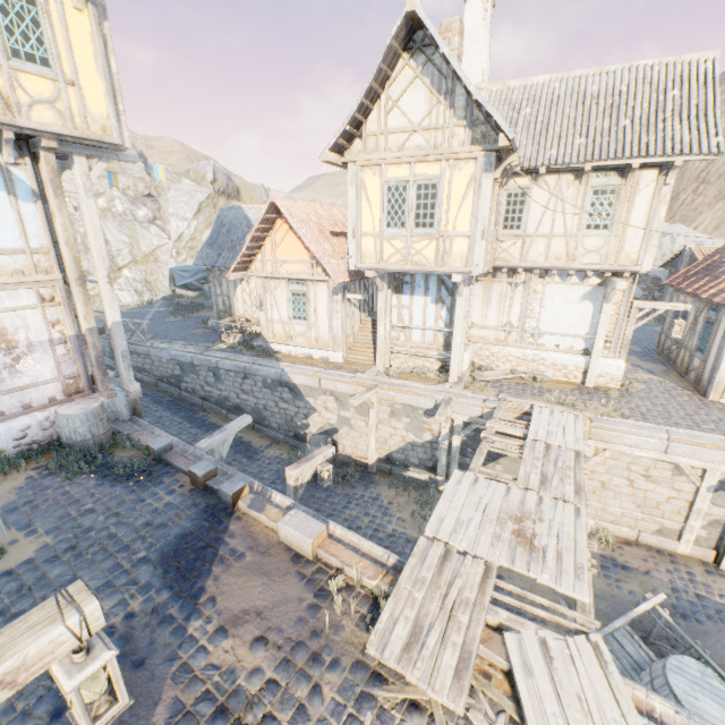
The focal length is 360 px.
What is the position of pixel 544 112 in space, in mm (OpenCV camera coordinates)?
(5874, -8070, 11711)

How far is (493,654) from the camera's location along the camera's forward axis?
445 cm

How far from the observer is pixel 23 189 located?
25.5ft

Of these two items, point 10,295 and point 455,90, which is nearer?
point 10,295

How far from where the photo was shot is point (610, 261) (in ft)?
37.2

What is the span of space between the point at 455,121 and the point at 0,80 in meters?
9.53

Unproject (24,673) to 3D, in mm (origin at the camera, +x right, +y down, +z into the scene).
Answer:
(-1724, 1585, 1848)

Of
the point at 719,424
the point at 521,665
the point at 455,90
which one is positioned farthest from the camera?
the point at 719,424

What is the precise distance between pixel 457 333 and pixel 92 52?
11.4 meters

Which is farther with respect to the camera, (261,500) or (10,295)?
(10,295)

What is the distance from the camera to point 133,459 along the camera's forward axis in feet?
27.1

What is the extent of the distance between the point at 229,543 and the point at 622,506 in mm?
10677

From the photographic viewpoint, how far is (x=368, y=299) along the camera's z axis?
54.9 ft

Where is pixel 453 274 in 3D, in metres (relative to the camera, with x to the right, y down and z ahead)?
(2.58, -2.49, 10.27)

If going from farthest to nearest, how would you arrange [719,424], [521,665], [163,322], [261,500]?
[163,322] > [719,424] > [261,500] > [521,665]

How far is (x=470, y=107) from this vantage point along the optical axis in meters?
8.95

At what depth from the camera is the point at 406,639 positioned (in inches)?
178

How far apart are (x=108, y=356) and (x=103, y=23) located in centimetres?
1458

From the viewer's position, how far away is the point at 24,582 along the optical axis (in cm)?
549

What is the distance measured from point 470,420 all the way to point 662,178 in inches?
344

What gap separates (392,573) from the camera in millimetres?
5582

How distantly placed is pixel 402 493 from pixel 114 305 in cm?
1025

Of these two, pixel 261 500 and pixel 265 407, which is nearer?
pixel 261 500
